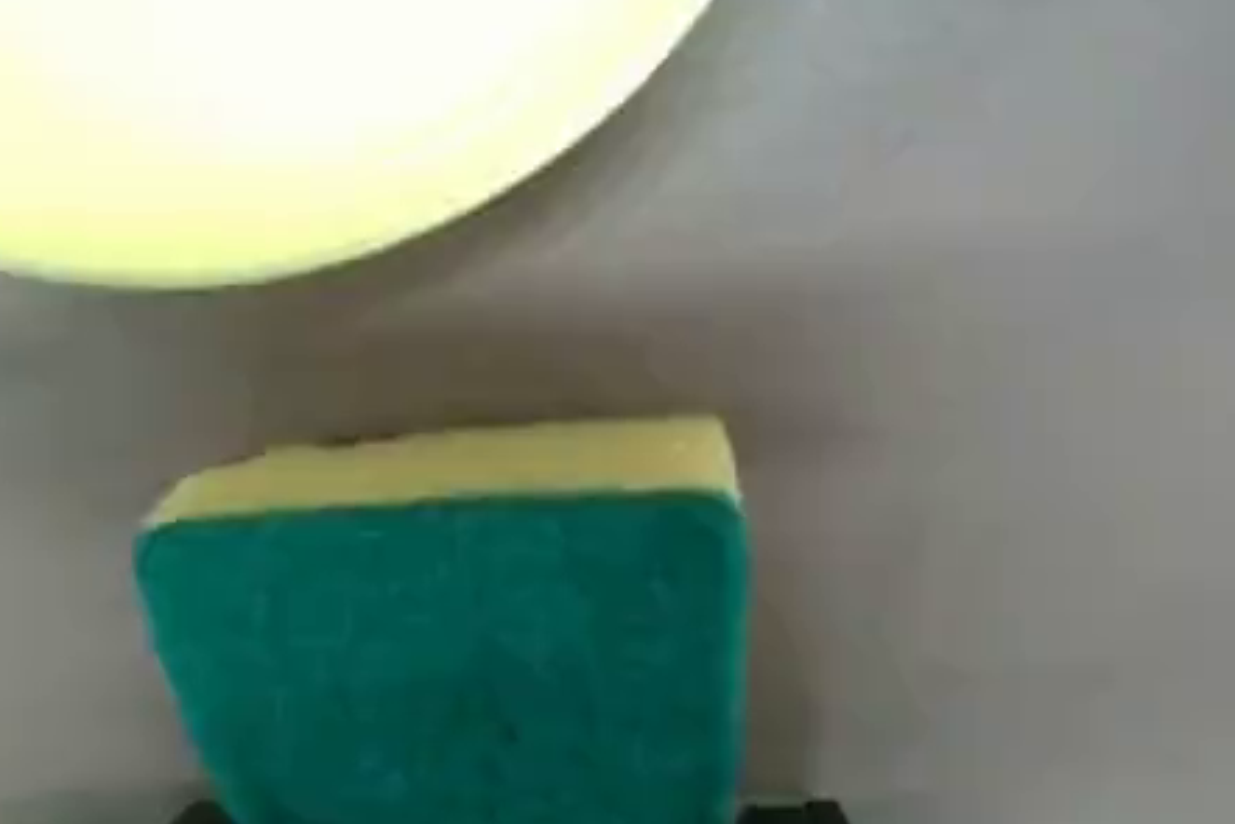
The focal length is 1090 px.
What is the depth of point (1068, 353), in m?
0.145
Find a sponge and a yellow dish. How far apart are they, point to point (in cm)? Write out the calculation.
Sponge: pixel (451, 652), depth: about 11.6 cm
Yellow dish: pixel (152, 46), depth: about 12.5 cm
Difference in the image plane: about 7.8 cm
Depth difference = 12.5 - 11.6 = 0.9 cm
Total distance = sqrt(difference in the image plane^2 + depth difference^2) = sqrt(7.8^2 + 0.9^2) = 7.9 cm
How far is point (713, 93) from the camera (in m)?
0.134
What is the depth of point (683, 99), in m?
0.135
